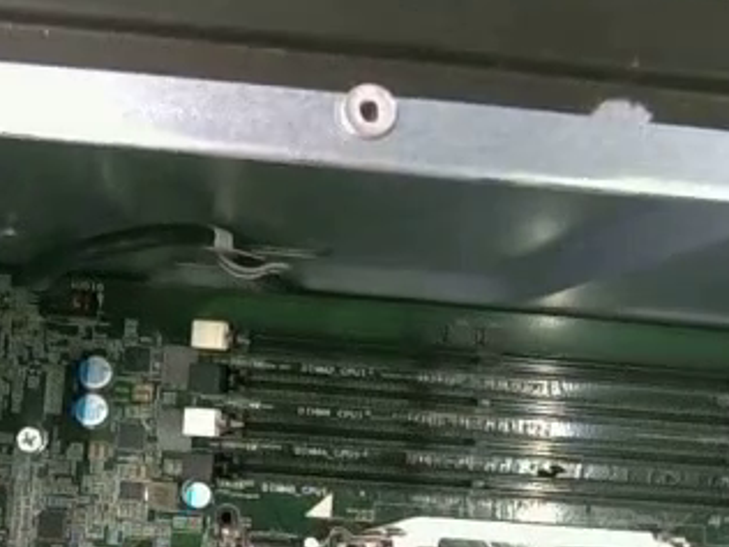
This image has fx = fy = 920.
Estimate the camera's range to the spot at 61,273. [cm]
Around 21.4 centimeters.
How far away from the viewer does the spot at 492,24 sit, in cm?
Around 8.7 centimeters.
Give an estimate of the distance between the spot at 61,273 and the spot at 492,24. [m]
Around 0.154 meters.
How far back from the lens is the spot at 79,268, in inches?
Around 8.6 inches.
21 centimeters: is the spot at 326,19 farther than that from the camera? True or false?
False.
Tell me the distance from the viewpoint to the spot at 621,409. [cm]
Around 24.5 centimeters.
